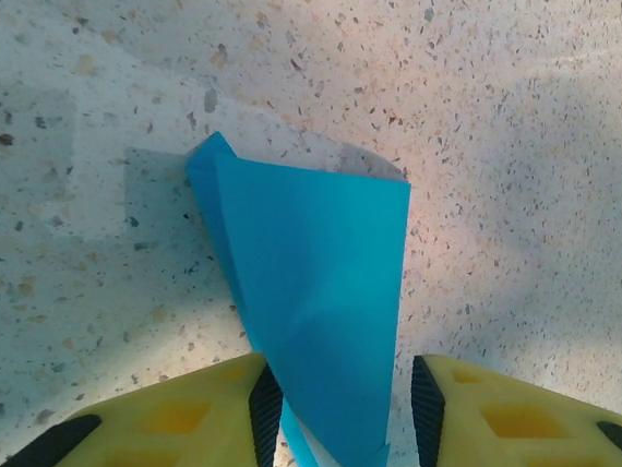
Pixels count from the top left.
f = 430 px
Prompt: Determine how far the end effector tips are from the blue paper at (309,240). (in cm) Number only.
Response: 3.9

